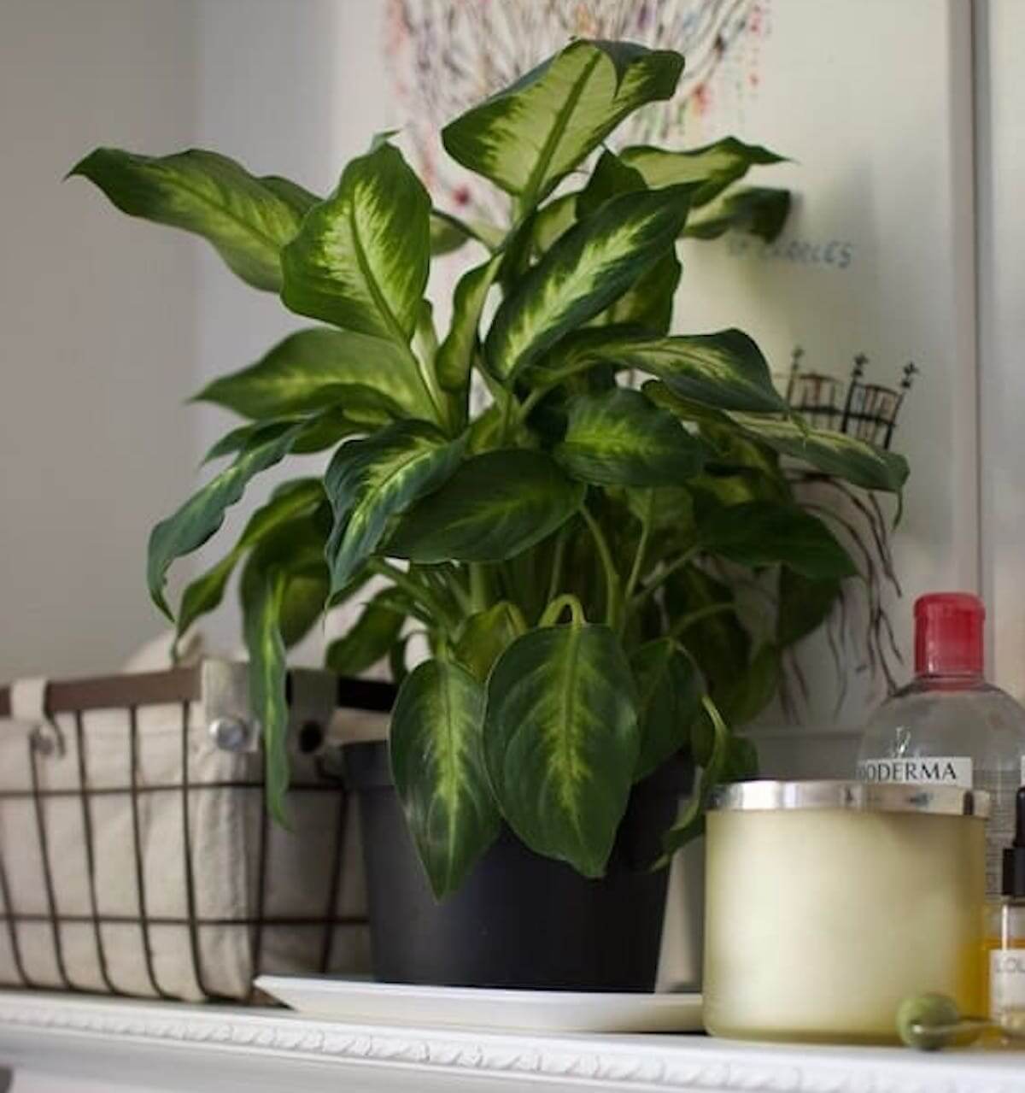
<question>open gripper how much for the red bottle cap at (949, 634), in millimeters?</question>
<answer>31</answer>
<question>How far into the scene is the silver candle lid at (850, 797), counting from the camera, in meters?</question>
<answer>1.158</answer>
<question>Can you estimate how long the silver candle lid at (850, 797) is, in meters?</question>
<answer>0.096</answer>
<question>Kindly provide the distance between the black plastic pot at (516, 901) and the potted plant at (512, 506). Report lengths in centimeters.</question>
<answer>15.4</answer>
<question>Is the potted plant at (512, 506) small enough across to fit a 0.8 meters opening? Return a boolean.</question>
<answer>True</answer>
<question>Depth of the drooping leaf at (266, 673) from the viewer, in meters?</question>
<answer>1.380</answer>
